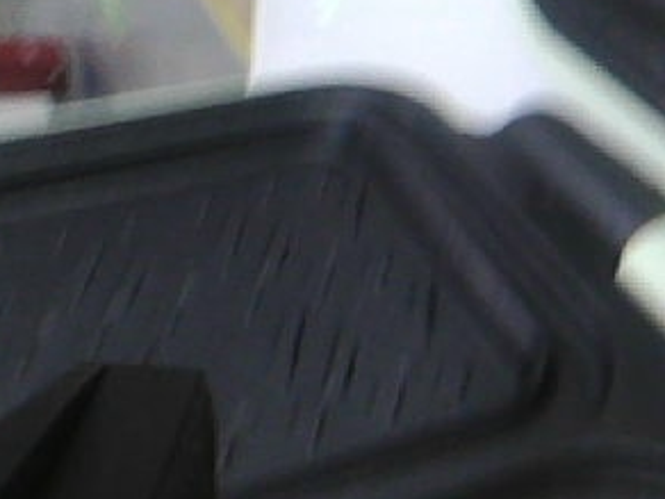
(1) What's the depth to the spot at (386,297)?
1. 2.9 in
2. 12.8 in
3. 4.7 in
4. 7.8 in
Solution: 4
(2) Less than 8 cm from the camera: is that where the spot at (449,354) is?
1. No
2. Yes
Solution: 1
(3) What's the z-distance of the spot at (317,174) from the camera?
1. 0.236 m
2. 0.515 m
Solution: 1
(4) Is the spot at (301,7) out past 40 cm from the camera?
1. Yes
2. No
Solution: 1
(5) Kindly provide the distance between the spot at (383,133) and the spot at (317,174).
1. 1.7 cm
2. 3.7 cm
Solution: 1
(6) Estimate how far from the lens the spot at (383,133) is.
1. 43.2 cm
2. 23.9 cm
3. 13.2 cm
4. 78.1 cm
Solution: 2
